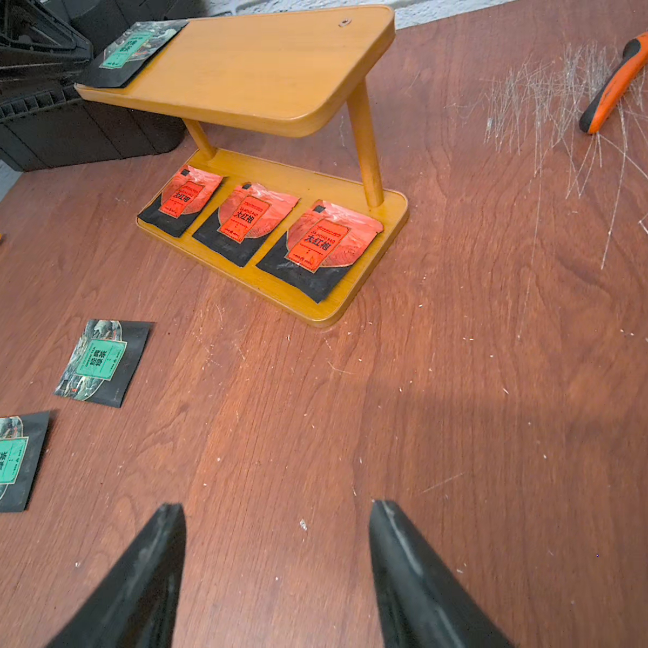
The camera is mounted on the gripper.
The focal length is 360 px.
[request] Horizontally speaking, is the top board at pixel (256,67) right of the tool tip? Yes or no?
[reply] No.
[request] In the wrist camera image, does the gripper need to move up or down to point straight at the top board at pixel (256,67)?
[reply] Up.
[request] The top board at pixel (256,67) — how far ahead of the fingertips along the approach axis, in centimeters?
[reply] Roughly 20.9 centimeters.
